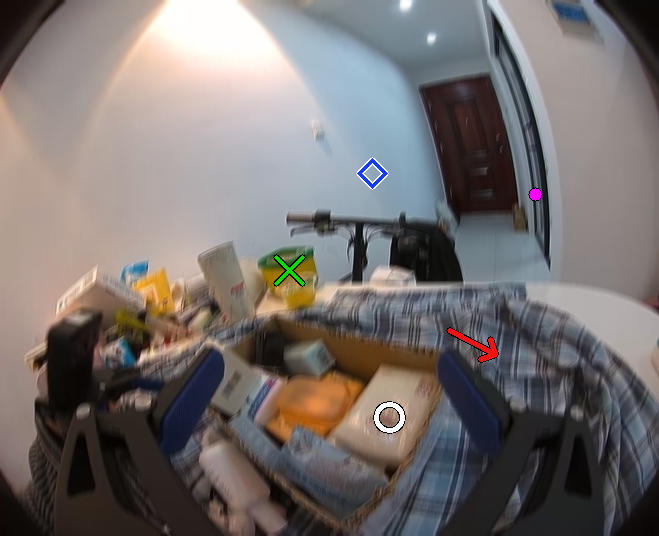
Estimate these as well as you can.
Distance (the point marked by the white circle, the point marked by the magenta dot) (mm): 2978
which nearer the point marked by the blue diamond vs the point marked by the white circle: point marked by the white circle
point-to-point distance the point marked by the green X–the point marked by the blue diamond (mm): 1460
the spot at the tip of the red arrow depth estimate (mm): 247
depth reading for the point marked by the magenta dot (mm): 1924
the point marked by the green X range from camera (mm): 560
